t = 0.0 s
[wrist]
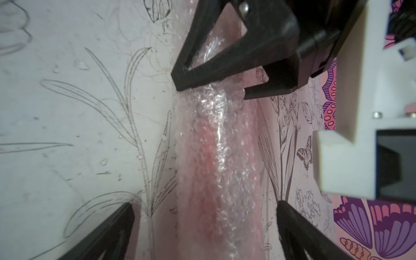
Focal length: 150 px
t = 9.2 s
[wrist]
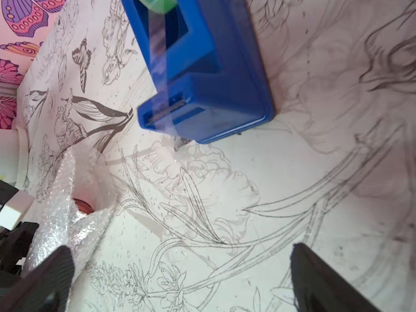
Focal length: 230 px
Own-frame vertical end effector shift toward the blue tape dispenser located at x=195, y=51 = Up
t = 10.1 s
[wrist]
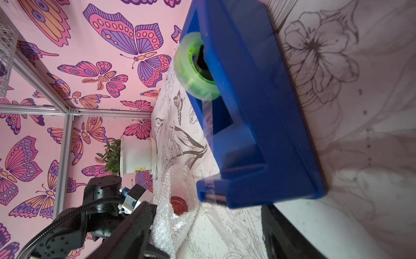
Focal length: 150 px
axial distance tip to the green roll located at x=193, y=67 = 0.04 metres
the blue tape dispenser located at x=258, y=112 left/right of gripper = Right
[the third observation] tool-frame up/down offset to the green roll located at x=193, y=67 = Up by 0.08 metres
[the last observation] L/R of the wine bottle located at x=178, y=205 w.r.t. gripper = Left
